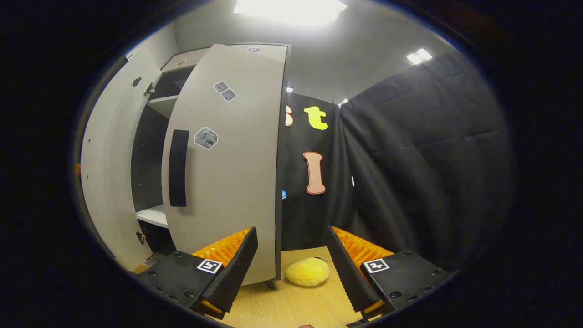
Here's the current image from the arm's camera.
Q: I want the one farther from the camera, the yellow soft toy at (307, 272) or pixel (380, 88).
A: Pixel (380, 88) is further away.
